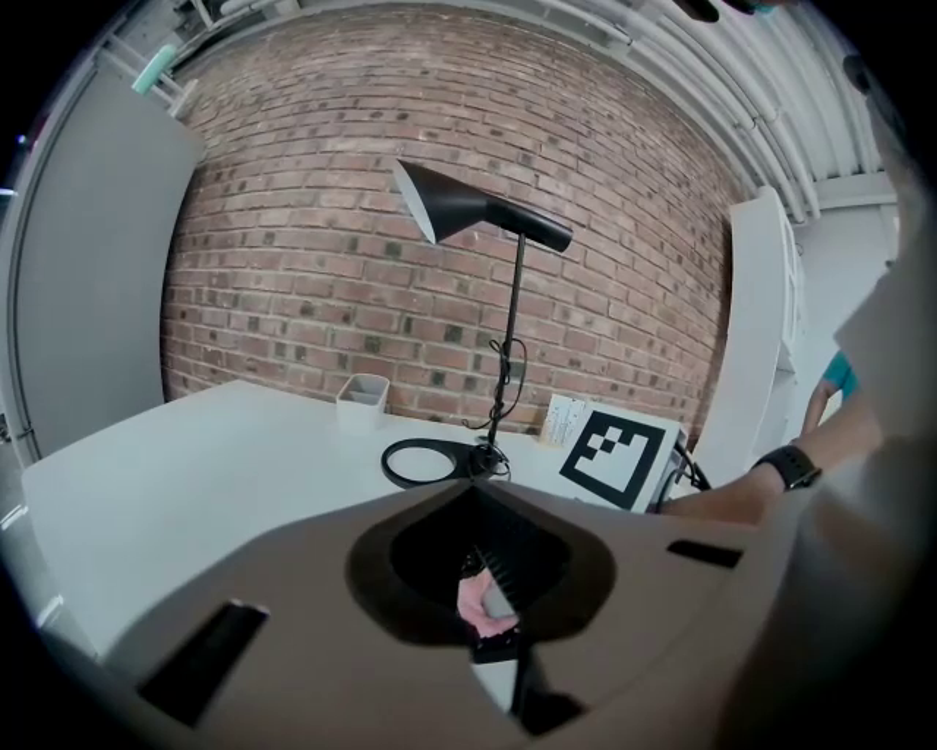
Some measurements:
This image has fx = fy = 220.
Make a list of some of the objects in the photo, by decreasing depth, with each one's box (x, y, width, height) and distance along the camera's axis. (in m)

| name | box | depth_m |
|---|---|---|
| white paper card | [540, 394, 46, 53] | 0.555 |
| black desk lamp | [381, 161, 191, 327] | 0.262 |
| black and white marker board | [549, 403, 132, 110] | 0.109 |

